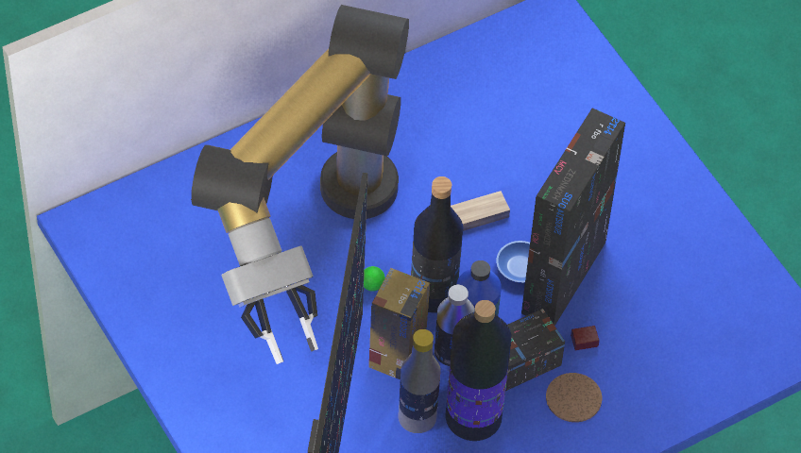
**Question:** How far is the block at (482,210) from me, looking through this camera? In cm, please. Roughly is fine. Reply in plain English.
**Answer:** 459cm or so.

**Question:** Range to the box at (572,215)? In cm, please. Roughly is fine. Reply in plain English.
**Answer:** Estimated at 425cm.

**Question:** Give me the range from the camera to the spot at pixel (750,112). In cm, please. Roughly is fine. Reply in plain English.
**Answer:** I'd estimate 559cm.

**Question:** Less than 200cm from the camera: is that where the coaster at (573,397) is?
**Answer:** no

**Question:** Is the bottle at (478,374) out past 200cm from the camera?
**Answer:** yes

**Question:** Guess how far the spot at pixel (261,163) is from the lens. In cm, please. Roughly is fine. Reply in plain English.
**Answer:** Its depth is about 432cm.

**Question:** How far does the camera sit from the spot at pixel (500,401)? In cm, please. Roughly is fine. Reply in plain English.
**Answer:** That's 431cm.

**Question:** What is the direct line distance between the box at (572,215) and the spot at pixel (237,365)? In cm, please. Roughly is fine. Reply in plain English.
**Answer:** Approximately 59cm.

